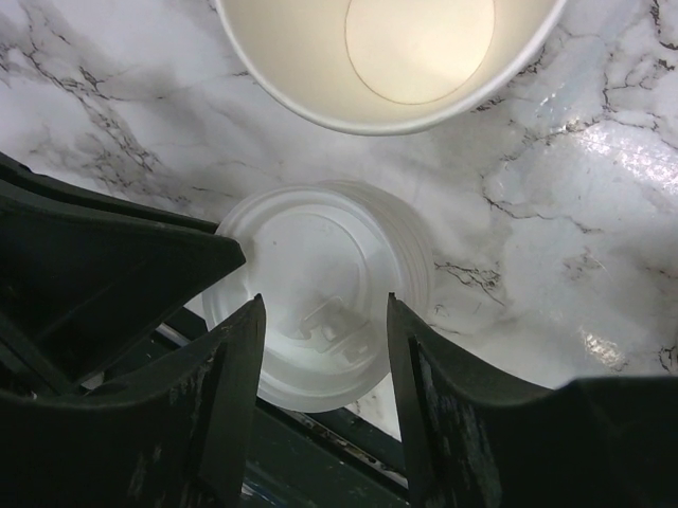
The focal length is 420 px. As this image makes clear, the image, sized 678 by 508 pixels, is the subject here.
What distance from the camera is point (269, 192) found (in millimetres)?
178

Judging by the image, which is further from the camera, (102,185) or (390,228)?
(102,185)

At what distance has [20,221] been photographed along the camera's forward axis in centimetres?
12.9

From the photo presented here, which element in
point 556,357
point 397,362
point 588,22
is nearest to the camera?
point 397,362

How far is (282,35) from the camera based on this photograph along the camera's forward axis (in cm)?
12.5

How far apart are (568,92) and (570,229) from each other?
0.199 feet

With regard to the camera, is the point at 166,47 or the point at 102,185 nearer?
the point at 166,47

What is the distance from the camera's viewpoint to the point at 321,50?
0.154m

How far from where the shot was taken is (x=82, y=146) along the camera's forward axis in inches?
9.99

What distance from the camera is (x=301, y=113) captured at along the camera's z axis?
0.106 meters

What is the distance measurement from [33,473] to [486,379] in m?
0.069

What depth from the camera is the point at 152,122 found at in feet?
0.775

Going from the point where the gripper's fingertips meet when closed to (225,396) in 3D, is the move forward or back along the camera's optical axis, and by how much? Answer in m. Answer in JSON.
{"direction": "back", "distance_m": 0.050}

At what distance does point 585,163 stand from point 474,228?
0.183 feet

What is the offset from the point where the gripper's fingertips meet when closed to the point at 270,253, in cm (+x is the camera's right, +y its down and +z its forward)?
(-2.5, -2.1, 3.5)

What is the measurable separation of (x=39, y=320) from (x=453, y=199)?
17.7cm

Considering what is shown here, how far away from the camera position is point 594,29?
0.560 ft

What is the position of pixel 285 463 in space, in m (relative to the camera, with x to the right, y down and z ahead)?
(-0.038, 0.139, 0.278)

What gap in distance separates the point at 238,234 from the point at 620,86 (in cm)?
17.5

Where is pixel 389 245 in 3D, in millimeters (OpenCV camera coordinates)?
(19, -5, 169)

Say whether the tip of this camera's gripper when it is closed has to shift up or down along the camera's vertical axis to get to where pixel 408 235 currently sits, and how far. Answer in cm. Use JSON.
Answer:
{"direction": "up", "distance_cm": 3.0}

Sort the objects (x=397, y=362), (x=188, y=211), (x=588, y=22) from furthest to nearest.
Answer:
(x=188, y=211) → (x=588, y=22) → (x=397, y=362)

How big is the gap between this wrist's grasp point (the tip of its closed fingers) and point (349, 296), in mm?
31

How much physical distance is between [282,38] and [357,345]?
120mm

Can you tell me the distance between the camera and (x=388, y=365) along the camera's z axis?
6.82 inches

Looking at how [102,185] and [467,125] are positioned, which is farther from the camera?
[102,185]

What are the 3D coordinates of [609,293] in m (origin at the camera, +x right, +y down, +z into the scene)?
(0.127, 0.018, 0.196)
